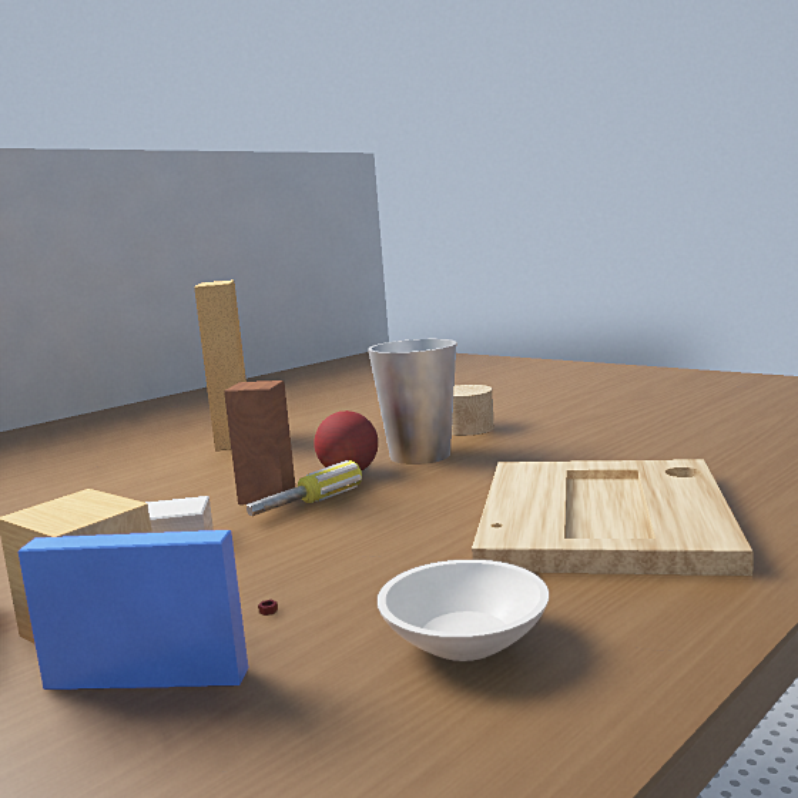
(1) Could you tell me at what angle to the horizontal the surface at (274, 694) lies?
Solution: about 0°
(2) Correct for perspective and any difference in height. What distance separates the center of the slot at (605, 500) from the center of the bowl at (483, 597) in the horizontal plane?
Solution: about 18.8cm
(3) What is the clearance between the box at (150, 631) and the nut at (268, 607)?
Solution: about 5.6cm
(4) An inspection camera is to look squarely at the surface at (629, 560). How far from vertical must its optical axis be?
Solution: about 90°
